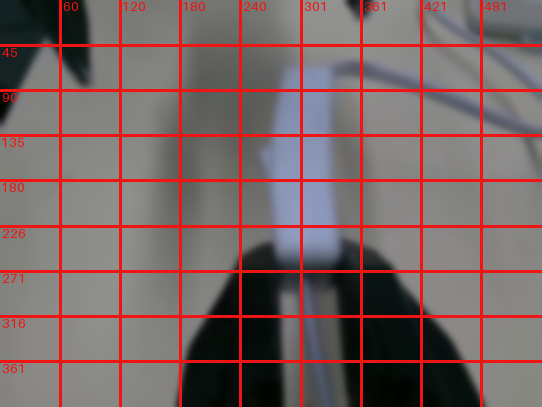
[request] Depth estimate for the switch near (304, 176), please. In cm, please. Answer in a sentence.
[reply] It's 9 cm away.
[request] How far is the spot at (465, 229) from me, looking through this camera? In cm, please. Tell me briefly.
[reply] Somewhere near 20 cm.
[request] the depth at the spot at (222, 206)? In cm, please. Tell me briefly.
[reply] Looks like 20 cm.
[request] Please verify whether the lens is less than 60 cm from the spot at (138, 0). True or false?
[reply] True
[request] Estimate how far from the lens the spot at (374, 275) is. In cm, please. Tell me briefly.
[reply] 8 cm, roughly.
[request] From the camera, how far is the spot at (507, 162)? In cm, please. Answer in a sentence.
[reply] The spot at (507, 162) sits about 22 cm away.
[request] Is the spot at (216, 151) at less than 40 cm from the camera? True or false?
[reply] True
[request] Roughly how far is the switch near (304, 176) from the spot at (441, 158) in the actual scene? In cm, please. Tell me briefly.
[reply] About 15 cm apart.
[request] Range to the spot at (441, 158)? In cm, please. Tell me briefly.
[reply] 22 cm, roughly.
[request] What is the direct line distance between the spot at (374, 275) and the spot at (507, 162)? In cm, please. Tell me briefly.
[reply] Roughly 18 cm.
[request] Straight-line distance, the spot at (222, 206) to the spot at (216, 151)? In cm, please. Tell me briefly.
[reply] 3 cm
